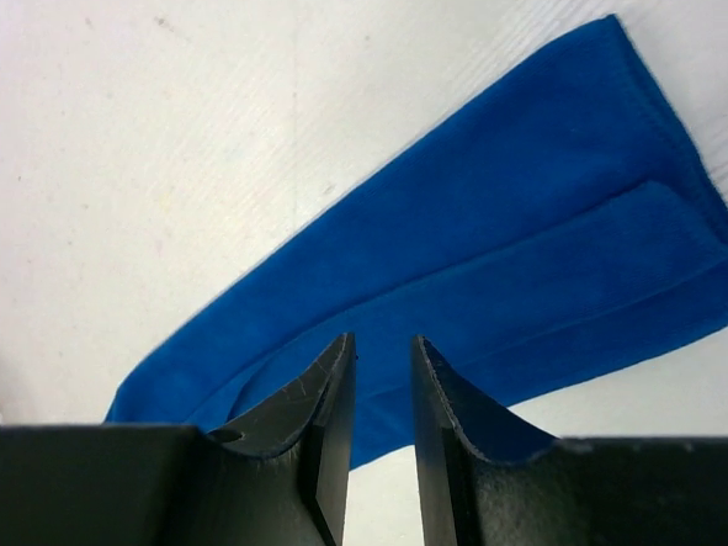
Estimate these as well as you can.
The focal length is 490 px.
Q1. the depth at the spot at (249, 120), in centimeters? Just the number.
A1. 26.9

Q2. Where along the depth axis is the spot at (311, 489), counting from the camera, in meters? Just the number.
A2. 0.075

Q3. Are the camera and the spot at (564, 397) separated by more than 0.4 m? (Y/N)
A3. N

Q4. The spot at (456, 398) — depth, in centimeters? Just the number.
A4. 9.2

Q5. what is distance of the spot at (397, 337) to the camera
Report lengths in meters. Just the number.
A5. 0.261

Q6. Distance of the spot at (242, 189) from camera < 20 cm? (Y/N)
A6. N

